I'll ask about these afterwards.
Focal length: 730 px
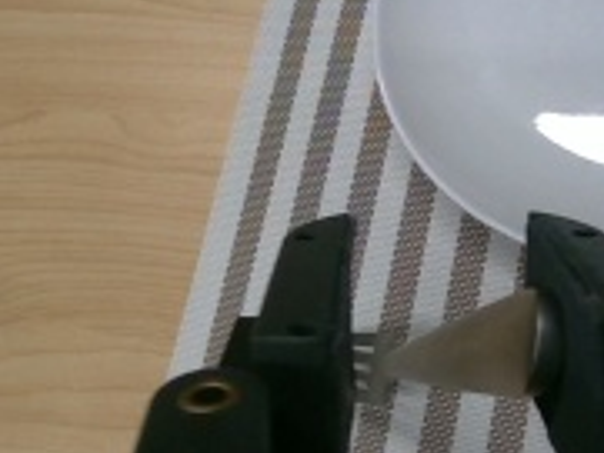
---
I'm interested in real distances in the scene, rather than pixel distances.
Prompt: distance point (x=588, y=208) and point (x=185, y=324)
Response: 16.0 cm

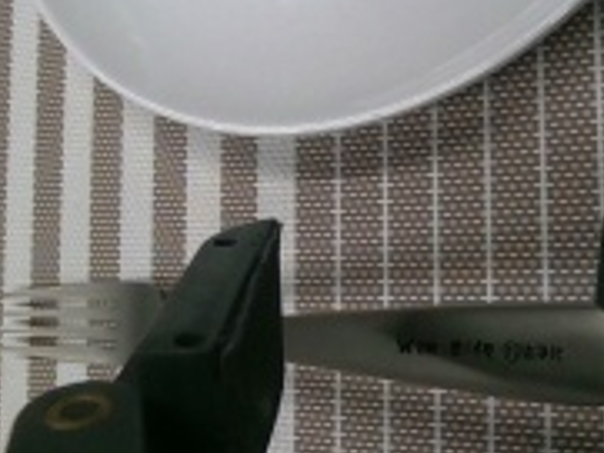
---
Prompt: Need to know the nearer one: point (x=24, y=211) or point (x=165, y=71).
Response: point (x=165, y=71)

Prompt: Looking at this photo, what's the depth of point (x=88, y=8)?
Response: 20.7 cm

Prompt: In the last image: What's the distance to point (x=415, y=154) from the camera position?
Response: 17.6 cm

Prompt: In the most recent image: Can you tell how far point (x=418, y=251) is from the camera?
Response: 17.3 cm

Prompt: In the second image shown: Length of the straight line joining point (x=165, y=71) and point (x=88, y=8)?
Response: 3.3 cm

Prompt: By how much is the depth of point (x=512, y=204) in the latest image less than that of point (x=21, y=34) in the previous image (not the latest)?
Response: 22.1 cm

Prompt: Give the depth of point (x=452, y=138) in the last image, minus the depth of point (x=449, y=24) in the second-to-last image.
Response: -9.9 cm

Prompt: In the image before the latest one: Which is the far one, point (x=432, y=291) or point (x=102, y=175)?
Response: point (x=102, y=175)

